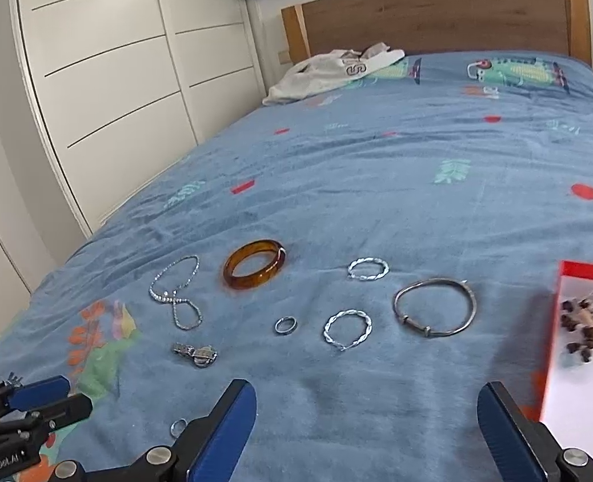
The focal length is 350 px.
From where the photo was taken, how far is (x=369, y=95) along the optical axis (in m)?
1.111

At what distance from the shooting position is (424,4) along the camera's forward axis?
1.357m

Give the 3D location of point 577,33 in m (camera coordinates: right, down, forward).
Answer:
(1.182, -1.043, 1.023)

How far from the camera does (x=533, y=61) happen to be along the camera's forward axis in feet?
3.266

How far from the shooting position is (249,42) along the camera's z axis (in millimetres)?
1910

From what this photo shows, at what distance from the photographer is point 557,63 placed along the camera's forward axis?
95.2 centimetres

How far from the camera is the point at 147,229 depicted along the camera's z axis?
0.620 m

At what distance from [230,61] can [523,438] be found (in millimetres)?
2079

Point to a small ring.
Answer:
(285, 328)

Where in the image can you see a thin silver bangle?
(433,329)

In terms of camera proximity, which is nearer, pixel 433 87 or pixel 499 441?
pixel 499 441

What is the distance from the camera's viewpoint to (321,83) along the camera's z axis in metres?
1.367

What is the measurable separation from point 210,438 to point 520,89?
4.249 ft

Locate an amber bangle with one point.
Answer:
[245, 280]

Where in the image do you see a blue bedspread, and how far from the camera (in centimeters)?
(416,177), 48.9 centimeters

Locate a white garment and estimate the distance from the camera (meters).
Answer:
(336,68), 1.354 meters

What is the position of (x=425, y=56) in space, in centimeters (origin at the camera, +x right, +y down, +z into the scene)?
(49.6, -80.0, 127.4)

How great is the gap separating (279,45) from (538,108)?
1.603 metres

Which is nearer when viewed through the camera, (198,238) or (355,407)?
(355,407)

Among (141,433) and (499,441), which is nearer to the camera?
(499,441)

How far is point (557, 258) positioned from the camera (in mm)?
272

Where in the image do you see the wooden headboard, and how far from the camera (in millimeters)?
(433, 17), 1370 millimeters

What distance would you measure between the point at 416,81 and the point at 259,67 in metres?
1.175
